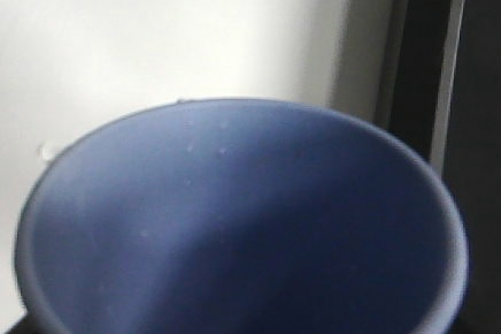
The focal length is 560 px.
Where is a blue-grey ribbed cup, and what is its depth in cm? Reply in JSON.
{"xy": [240, 266], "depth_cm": 14.6}
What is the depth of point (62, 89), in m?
0.351
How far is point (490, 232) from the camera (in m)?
0.296
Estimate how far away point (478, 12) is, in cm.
30.0
